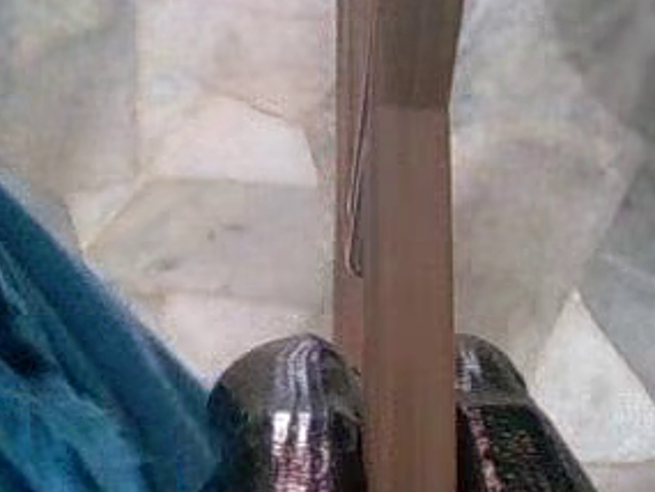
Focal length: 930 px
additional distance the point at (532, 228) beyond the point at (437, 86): 0.807m
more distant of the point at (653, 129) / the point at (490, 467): the point at (653, 129)
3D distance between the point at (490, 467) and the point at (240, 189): 0.849m
